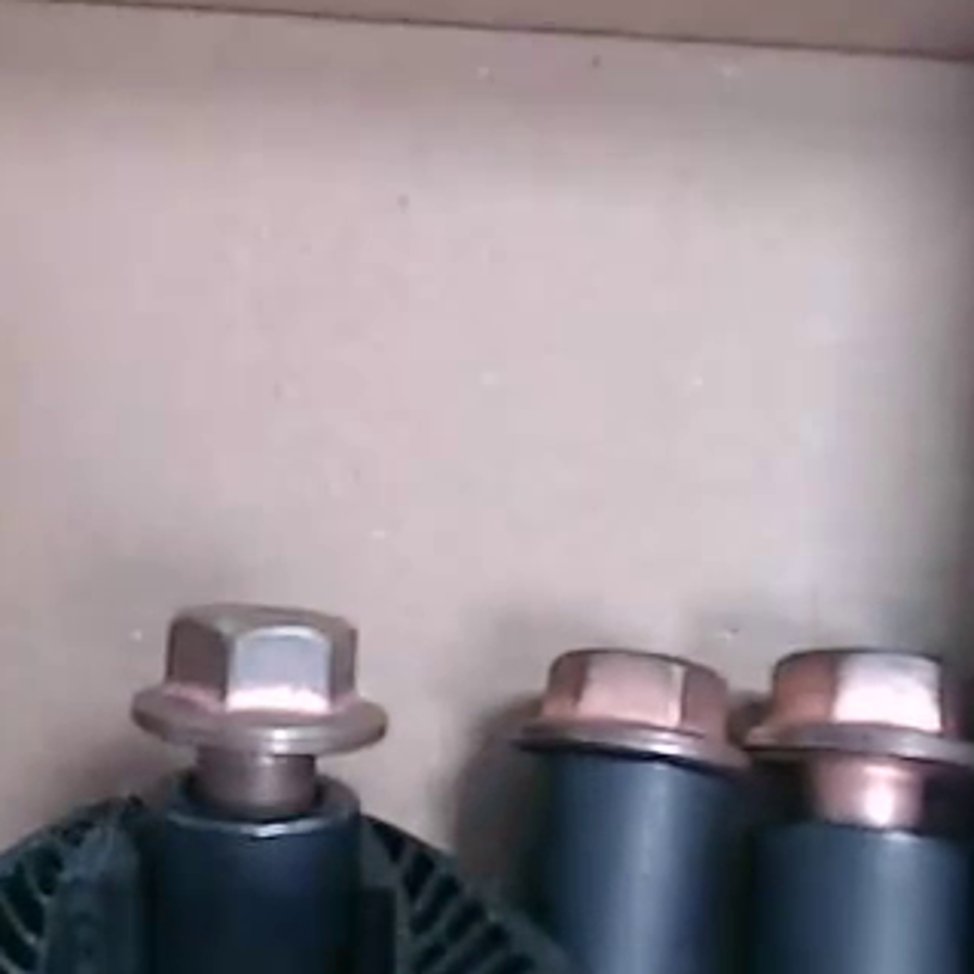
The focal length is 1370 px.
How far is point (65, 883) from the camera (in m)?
0.12
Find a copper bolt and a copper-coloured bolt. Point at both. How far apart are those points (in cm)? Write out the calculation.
Copper bolt: at (258, 697), depth ~ 11.5 cm
Copper-coloured bolt: at (612, 697), depth ~ 12.0 cm
Difference in the image plane ~ 3.1 cm
Depth difference = 12.0 - 11.5 = 0.5 cm
Total distance = sqrt(difference in the image plane**2 + depth difference**2) = sqrt(3.1**2 + 0.5**2) = 3.1 cm
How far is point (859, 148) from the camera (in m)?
0.15
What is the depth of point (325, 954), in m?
0.12
